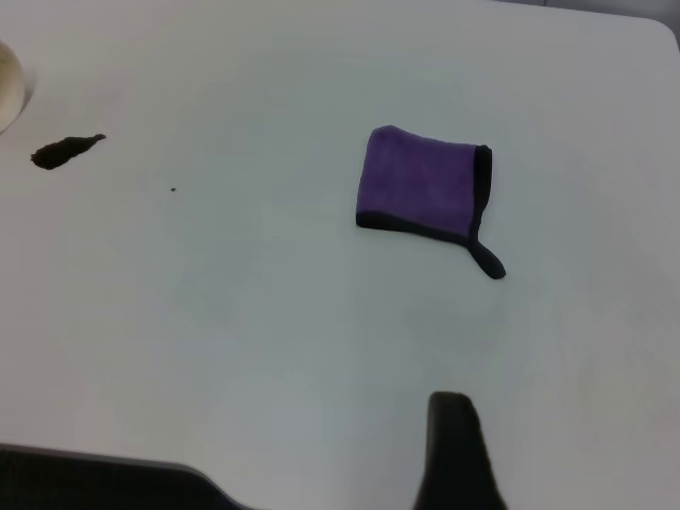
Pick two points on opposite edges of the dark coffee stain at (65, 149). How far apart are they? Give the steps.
Actual size ≈ 6.2 cm
Opposite edges: (36, 164), (96, 134)
Size in pixels = √((96 - 36)² + (164 - 134)²) = 67 px
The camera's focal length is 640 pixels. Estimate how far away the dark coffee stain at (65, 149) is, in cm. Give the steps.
Distance = focal length × actual size / size in pixels = 640 × 6.2 / 67 = 59.2 cm
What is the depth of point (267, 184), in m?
0.599
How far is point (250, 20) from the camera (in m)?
0.727
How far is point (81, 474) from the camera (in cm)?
45.1
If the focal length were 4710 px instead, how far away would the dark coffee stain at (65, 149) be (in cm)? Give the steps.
Distance = focal length × actual size / size in pixels = 4710 × 6.2 / 67 = 435.9 cm
